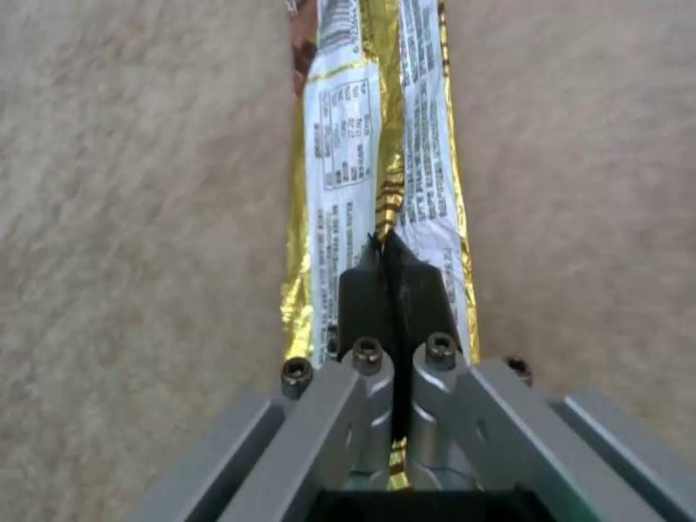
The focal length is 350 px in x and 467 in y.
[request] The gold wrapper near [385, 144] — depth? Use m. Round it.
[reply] 0.14 meters.
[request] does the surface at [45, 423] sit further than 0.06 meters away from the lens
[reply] Yes.
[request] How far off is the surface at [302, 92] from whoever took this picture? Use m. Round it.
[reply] 0.16 meters.
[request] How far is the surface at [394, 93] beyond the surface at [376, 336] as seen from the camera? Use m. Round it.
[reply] 0.05 meters.
